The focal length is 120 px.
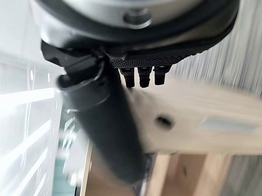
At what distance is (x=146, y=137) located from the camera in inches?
4.08

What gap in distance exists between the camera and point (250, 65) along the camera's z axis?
0.63 meters

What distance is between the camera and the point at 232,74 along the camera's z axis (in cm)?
72.5

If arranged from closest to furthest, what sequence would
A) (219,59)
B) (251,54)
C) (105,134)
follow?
(105,134) < (251,54) < (219,59)

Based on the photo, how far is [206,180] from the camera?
1.910 feet

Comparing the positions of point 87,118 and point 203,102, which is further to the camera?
point 203,102

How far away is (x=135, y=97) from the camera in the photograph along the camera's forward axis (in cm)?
14.8

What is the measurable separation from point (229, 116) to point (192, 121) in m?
0.13

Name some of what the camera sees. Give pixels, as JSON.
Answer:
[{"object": "door panel", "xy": [196, 118]}]

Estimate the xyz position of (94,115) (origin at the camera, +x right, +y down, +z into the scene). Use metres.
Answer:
(-0.018, 0.007, 0.062)

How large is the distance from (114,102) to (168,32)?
3.8 cm

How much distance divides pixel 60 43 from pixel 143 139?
0.07 meters

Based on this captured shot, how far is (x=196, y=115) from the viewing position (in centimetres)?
18.1

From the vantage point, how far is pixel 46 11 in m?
0.04

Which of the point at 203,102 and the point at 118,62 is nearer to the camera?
the point at 118,62

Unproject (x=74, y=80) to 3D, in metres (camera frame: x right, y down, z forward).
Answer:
(-0.026, -0.010, 0.057)

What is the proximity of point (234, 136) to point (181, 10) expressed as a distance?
0.789 feet

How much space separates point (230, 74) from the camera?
73.3cm
